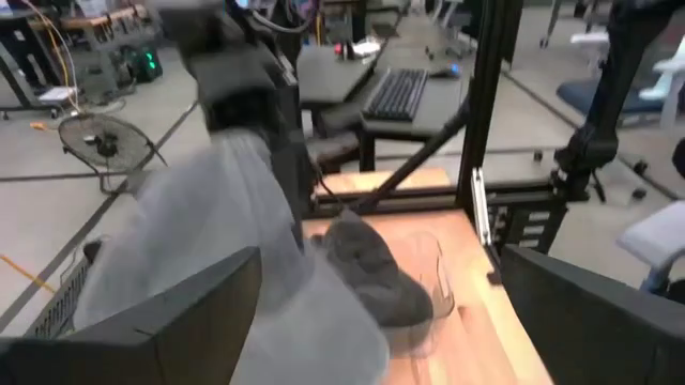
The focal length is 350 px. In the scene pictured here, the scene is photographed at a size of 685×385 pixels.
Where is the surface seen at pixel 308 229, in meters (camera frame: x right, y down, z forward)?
(-0.079, 0.072, 0.750)

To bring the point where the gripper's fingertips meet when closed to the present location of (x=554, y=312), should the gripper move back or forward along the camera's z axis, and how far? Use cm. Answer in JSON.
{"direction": "back", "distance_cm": 2.8}

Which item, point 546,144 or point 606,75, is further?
point 546,144

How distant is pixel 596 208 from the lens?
7.227 ft

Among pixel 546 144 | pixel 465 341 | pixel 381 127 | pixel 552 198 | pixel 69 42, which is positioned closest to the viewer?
pixel 465 341

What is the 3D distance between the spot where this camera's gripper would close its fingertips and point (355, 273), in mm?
402

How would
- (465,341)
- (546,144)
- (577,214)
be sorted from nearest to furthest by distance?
(465,341) < (577,214) < (546,144)

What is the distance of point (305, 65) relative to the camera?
1317mm

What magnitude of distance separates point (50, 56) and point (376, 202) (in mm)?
4660

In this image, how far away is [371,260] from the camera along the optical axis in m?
0.517

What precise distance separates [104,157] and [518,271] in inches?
113.37

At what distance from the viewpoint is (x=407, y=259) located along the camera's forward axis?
0.672 metres

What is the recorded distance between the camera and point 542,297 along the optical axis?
0.086 metres

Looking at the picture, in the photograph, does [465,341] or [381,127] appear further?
[381,127]

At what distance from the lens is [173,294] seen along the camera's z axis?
74 millimetres

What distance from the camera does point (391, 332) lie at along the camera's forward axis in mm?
504

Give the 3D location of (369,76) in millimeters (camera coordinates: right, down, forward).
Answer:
(93, -455, 1317)

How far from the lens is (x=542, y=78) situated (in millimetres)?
4188

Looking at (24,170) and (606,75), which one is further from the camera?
(24,170)

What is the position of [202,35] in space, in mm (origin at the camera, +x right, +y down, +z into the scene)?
(-107, -120, 258)

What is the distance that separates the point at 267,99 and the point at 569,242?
219.3 centimetres

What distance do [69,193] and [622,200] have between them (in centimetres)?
384.0

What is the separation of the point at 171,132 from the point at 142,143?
87.5 cm

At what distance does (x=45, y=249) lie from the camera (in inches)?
78.87

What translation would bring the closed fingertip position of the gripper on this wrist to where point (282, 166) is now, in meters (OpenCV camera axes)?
(-0.058, -0.042, 0.154)

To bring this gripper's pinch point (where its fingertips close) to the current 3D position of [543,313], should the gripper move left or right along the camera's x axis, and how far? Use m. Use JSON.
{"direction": "right", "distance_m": 0.040}

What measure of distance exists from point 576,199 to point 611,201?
190.4cm
